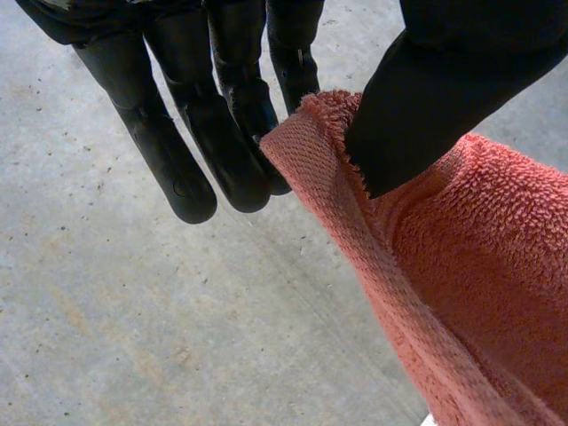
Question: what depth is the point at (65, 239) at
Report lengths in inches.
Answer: 25.9 in

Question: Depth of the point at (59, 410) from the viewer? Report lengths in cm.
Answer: 58.1 cm

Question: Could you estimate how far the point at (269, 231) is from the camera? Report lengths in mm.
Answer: 736 mm

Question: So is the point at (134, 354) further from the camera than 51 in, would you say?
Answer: no

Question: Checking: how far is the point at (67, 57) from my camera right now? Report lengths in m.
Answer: 0.765 m

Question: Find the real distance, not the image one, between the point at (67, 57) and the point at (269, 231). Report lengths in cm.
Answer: 59.3 cm

